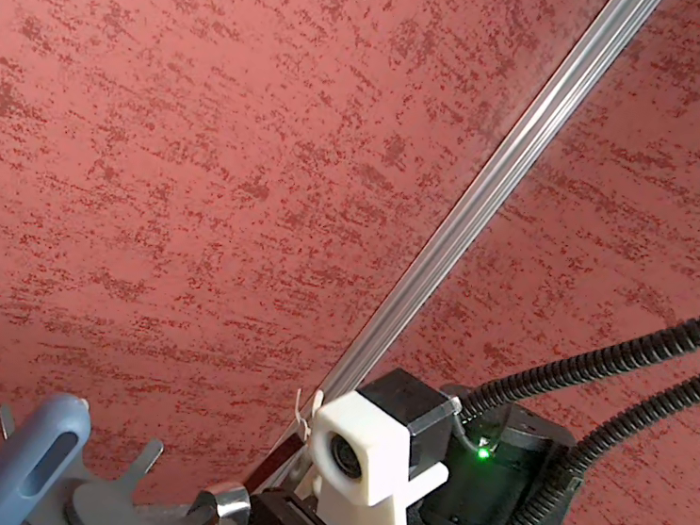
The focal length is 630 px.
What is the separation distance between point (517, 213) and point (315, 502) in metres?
0.68

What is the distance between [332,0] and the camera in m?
0.62

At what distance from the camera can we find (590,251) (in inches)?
35.08

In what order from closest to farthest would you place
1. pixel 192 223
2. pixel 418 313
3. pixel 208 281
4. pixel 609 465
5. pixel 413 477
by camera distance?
1. pixel 413 477
2. pixel 192 223
3. pixel 208 281
4. pixel 609 465
5. pixel 418 313

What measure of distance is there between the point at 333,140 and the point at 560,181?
33.9 centimetres

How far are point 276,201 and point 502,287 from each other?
359mm

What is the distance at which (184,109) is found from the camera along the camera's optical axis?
0.57m

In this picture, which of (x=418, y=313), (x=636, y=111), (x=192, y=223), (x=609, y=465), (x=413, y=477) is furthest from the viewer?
(x=418, y=313)

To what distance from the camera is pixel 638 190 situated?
2.896ft

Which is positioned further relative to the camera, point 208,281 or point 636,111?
point 636,111

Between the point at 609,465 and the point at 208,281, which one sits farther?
the point at 609,465

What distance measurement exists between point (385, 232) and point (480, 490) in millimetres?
579

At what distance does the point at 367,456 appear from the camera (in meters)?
0.24

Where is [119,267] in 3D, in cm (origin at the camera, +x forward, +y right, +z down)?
(60.4, -22.6, 0.1)

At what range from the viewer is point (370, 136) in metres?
0.75

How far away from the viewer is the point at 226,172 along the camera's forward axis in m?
0.64

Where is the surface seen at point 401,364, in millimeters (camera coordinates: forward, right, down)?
(972, 66, 141)

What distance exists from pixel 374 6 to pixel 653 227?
1.354 ft

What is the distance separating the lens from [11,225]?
0.50 metres

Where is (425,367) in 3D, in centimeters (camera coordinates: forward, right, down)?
(95.6, 9.6, 14.2)

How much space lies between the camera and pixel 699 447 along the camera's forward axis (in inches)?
30.85

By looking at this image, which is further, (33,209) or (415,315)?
(415,315)

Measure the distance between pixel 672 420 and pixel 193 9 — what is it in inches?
25.07
